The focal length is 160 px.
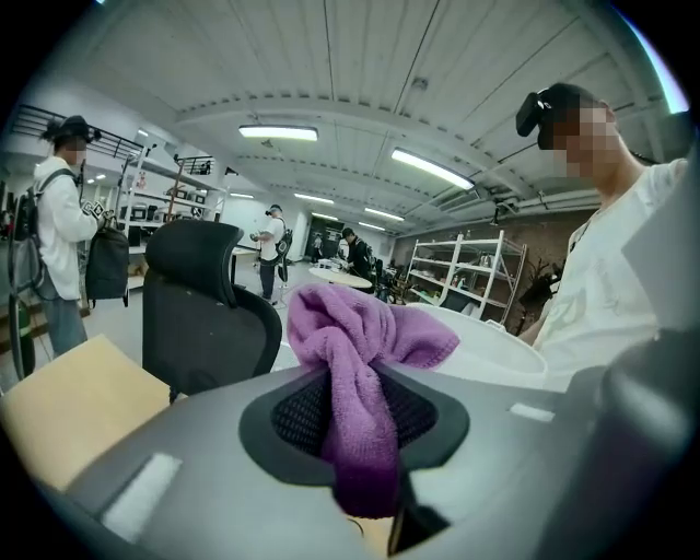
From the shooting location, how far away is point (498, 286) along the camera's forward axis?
2.188 m

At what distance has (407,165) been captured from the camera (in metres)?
2.474

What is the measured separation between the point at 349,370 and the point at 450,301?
8.960ft

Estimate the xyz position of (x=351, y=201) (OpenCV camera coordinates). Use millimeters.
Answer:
(101, -2438, 4896)

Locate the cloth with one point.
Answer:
[361, 338]

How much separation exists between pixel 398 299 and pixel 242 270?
14.447ft

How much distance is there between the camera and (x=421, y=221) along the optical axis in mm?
4937

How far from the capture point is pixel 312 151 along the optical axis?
267.5 cm

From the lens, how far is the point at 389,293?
4822 mm

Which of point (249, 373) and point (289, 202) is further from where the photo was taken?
point (289, 202)

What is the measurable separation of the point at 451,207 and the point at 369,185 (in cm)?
183.7

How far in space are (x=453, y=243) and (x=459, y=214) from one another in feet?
3.229

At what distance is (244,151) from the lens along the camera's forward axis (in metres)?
2.776

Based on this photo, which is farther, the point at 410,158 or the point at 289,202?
the point at 289,202

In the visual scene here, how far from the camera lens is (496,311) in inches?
85.05

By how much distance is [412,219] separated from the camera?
193.33 inches

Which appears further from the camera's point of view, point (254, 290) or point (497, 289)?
point (254, 290)

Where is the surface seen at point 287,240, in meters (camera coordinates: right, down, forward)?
(-1.015, -0.649, 2.599)
